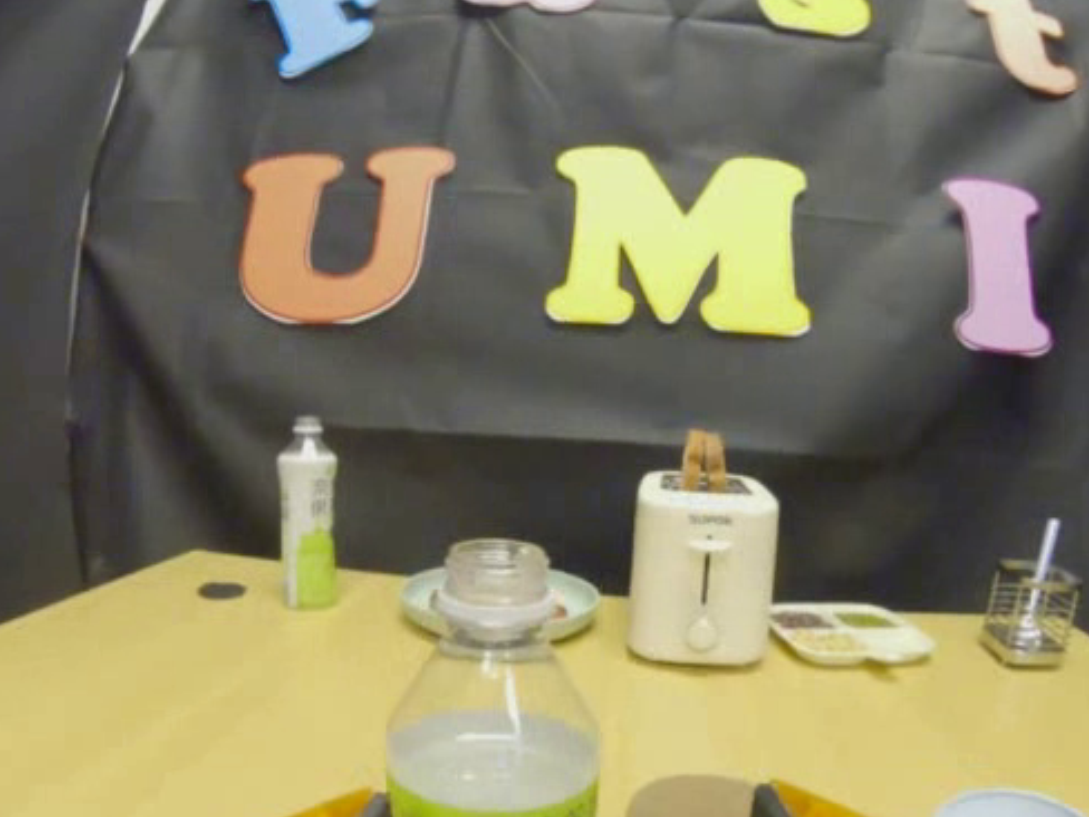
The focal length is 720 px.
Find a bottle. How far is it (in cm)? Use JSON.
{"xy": [494, 802], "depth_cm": 14.7}
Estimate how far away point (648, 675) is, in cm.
57.7
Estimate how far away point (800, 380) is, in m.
0.849
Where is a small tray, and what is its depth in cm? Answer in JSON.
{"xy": [851, 635], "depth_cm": 65.8}
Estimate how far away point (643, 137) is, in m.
0.834
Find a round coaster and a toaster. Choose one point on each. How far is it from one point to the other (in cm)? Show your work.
Round coaster: pixel (695, 815), depth ≈ 34.6 cm
Toaster: pixel (701, 568), depth ≈ 57.1 cm
Gap in the image plane ≈ 13.8 cm
Depth gap = 57.1 − 34.6 = 22.5 cm
Total distance = √(gap in the image plane² + depth gap²) = √(13.8² + 22.5²) = 26.4 cm
